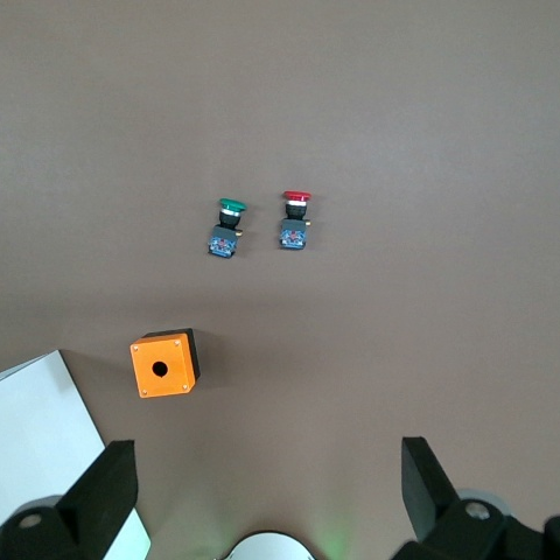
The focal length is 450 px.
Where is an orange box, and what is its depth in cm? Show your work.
Pixel: (165, 358)
Opposite edges: (160, 332), (170, 394)
Apparent size = sqrt((170 - 160)^2 + (394 - 332)^2) = 63 px
Physical size: about 8.8 cm
Depth = focal length * physical size / apparent size = 450 * 8.8 / 63 = 62.9 cm
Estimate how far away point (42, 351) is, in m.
0.690
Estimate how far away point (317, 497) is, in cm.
71.4
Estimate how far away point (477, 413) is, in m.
0.683
